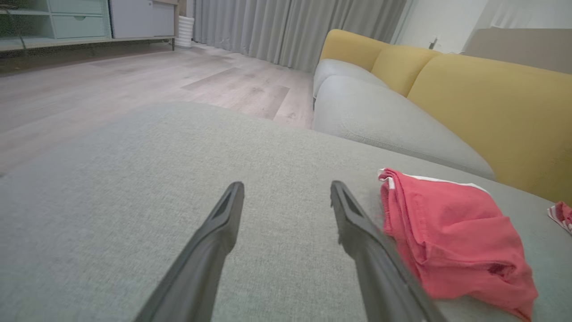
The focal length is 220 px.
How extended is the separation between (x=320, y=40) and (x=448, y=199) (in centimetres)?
370.9

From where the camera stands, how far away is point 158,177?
250 mm

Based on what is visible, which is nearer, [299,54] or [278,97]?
[278,97]

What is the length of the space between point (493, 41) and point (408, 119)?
1.141 meters

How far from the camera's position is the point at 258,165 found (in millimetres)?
305

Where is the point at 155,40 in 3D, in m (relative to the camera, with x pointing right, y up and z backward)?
(-1.664, 1.658, -2.709)

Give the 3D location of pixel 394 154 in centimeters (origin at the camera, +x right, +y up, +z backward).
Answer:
(23.3, 3.3, -46.4)

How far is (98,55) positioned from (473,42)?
9.730 ft

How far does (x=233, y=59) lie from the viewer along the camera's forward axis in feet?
9.858

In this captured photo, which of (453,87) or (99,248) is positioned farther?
(453,87)

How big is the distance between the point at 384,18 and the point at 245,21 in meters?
2.070

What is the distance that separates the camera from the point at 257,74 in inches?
100.01

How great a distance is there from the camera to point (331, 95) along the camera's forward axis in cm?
107.9

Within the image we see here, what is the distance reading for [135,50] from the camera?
7.220ft

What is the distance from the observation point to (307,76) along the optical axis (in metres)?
3.215

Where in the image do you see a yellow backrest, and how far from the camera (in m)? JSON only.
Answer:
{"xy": [491, 99], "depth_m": 0.828}

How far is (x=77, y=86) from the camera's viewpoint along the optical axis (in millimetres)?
1233

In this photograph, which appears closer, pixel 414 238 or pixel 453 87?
pixel 414 238
